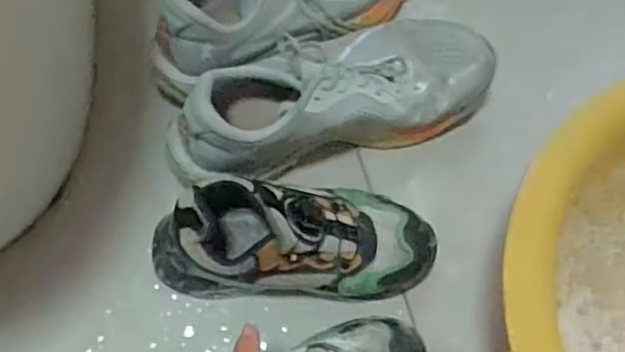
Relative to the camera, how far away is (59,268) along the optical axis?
53.0 cm

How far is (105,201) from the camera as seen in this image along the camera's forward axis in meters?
0.554

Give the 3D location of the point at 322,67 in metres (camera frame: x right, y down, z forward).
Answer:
(0.008, -0.084, 0.508)

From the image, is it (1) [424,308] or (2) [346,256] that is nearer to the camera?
(2) [346,256]

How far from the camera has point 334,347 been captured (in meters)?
0.470

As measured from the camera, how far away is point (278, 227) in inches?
17.48

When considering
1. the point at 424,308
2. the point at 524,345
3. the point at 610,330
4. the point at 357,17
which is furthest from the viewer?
the point at 357,17

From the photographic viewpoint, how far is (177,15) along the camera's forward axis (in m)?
0.508

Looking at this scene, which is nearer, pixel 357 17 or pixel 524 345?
pixel 524 345

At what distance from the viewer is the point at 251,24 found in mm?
542

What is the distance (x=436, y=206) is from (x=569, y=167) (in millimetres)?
150

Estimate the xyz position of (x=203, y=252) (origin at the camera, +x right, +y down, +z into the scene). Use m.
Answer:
(-0.080, 0.056, 0.477)

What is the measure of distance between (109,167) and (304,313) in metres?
0.209

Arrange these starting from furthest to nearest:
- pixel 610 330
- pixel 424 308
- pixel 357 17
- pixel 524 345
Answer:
pixel 357 17 > pixel 424 308 > pixel 610 330 > pixel 524 345

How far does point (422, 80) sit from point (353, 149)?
8.7 cm

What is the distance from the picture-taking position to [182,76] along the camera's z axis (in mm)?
546

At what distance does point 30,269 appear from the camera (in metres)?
0.525

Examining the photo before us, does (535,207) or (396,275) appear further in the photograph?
(396,275)

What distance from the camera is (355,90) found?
51.7cm

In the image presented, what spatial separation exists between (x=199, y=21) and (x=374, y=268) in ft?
0.783

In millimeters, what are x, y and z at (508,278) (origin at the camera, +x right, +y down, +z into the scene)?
(125, 66, 418)

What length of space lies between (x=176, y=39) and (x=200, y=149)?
9.1 centimetres

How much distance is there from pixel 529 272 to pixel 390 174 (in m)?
0.188
